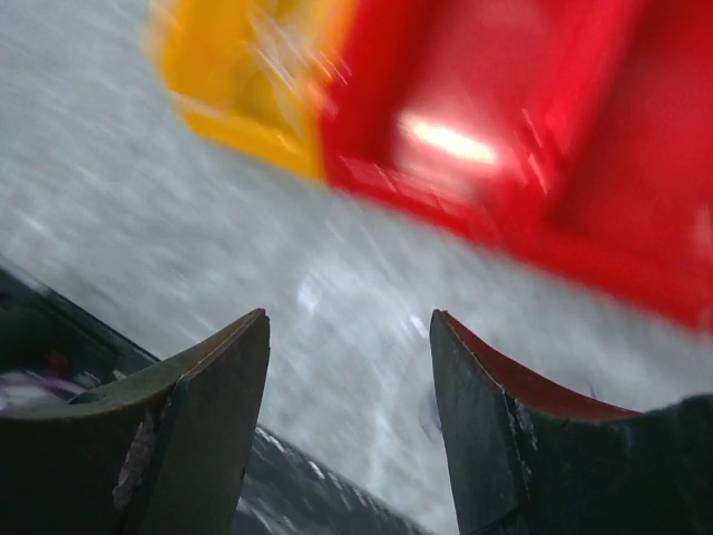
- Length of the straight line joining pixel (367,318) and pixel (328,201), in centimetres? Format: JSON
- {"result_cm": 9.0}
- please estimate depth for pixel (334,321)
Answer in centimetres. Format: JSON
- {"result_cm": 32.6}
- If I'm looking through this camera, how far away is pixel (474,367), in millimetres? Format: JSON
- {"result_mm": 93}
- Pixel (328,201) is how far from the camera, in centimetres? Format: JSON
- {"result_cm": 32.2}
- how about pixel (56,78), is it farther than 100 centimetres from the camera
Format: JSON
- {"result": false}
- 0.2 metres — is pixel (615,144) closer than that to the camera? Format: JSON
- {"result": false}
